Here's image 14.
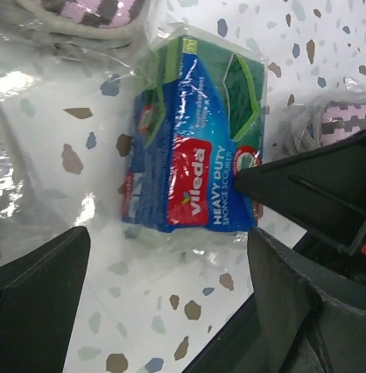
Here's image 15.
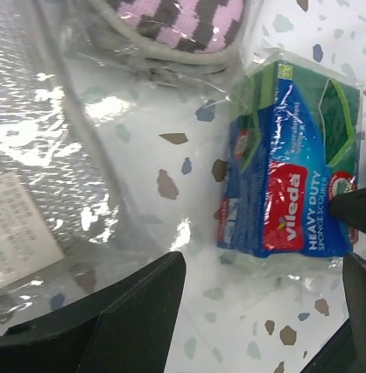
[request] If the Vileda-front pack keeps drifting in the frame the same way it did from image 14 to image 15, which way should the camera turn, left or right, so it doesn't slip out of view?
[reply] right
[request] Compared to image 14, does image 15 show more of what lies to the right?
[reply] no
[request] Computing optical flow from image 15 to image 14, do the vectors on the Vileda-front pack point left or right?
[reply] left
